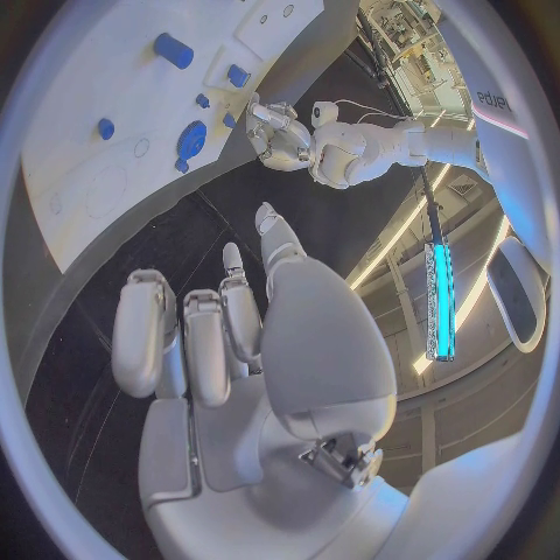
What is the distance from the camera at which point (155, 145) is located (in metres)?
0.150

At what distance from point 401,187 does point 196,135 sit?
1662 mm

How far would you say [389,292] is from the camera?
95.53 inches

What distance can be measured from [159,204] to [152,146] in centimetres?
14.4

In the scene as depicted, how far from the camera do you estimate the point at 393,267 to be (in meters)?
2.302

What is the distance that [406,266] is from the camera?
7.982 ft

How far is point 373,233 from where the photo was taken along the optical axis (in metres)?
1.212

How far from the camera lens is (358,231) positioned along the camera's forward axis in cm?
118.4

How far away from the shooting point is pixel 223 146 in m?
0.347

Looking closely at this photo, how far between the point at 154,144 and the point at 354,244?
1359 mm

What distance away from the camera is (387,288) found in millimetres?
2448

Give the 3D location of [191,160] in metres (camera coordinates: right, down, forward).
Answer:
(-0.176, -0.202, 0.267)

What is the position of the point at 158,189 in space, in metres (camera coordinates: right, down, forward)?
(-0.218, -0.135, 0.226)

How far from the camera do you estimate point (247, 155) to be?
599mm

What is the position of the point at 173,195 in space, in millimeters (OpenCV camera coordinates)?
(-234, -156, 297)
